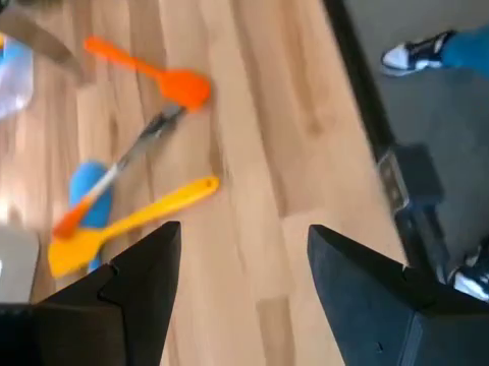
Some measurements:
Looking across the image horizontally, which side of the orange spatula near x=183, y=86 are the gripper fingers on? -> Right
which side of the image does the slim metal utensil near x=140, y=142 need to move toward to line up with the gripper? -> Right
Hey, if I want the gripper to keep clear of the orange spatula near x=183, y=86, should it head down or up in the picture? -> Down
